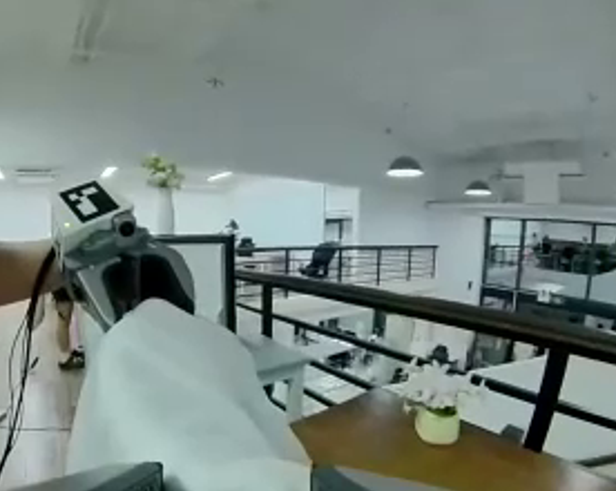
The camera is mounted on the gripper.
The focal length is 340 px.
Q1. So how far away from us is the spot at pixel (248, 21) in this picture in feet? Tell me briefly.
A1. That's 11.2 feet.

Q2. Check whether the distance from the camera to the spot at pixel (143, 94) is below 30 feet.
A2. yes

Q3. Looking at this photo, what's the depth of the spot at pixel (106, 311) in feet? Tell me briefly.
A3. About 0.9 feet.

Q4. Measure the straight-line distance from the spot at pixel (289, 166) to the spot at pixel (45, 30). Use feet. Tell me briefly.
A4. The distance is about 12.1 feet.

